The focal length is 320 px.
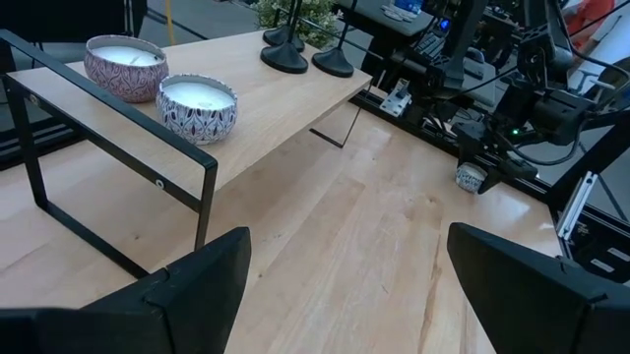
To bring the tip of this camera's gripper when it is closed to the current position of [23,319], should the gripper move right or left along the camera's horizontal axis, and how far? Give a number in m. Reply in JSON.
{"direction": "left", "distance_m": 0.043}

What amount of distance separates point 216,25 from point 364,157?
3226 millimetres

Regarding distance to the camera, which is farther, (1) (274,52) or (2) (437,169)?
(2) (437,169)

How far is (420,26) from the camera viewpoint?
3.497 ft

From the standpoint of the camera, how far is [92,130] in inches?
9.12

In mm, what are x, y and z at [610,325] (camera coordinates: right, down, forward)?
(49, 24, 53)

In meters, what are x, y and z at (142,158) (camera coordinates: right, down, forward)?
(-0.125, -0.016, 0.227)

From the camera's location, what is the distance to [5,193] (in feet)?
1.079

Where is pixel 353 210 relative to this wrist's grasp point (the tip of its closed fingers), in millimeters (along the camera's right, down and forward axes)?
(45, 27, 372)

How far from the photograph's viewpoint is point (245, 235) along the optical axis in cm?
10.1

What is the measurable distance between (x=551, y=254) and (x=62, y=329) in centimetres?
70.0

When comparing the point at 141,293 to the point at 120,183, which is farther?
the point at 120,183

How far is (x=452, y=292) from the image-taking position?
1.383ft

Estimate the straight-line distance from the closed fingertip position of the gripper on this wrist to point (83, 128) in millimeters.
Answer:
228

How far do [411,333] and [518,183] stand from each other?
51.9 cm

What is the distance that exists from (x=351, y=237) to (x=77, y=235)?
31.6 centimetres

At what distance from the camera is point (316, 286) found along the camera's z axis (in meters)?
0.365

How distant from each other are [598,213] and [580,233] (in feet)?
0.193

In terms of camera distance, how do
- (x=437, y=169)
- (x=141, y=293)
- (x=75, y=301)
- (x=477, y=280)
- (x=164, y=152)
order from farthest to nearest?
(x=437, y=169)
(x=75, y=301)
(x=164, y=152)
(x=477, y=280)
(x=141, y=293)

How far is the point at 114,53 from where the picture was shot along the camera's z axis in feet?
0.862

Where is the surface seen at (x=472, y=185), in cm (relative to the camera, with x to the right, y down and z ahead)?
(30.6, 1.0, 62.9)

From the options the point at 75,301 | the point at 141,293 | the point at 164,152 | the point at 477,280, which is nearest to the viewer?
the point at 141,293

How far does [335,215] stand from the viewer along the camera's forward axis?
46.2 centimetres

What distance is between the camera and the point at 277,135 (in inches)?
12.01

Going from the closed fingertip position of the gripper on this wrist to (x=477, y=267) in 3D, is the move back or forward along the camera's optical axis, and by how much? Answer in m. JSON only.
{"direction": "back", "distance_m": 0.021}

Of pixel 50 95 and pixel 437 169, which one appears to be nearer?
pixel 50 95

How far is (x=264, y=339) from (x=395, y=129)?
559 millimetres
